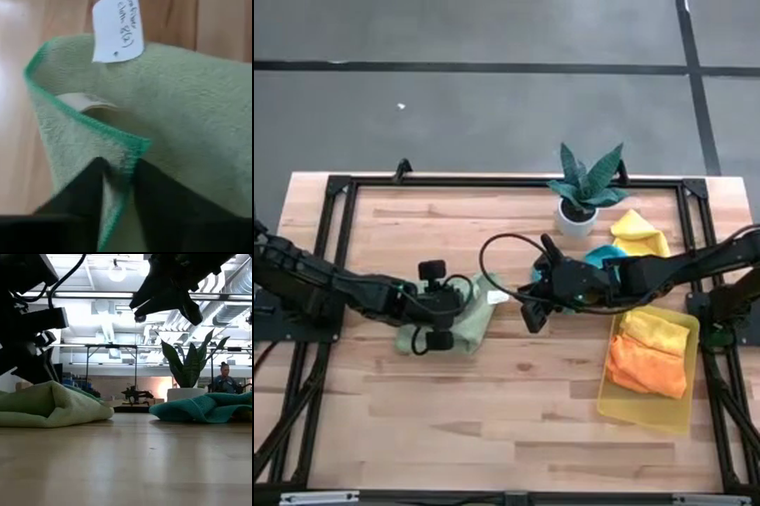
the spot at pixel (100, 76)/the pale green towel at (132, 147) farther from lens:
The spot at pixel (100, 76)
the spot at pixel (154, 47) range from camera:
15.5 cm
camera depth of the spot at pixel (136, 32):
15.7 cm
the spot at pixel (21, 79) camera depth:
20.2 cm
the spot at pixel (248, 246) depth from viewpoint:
3.9 cm
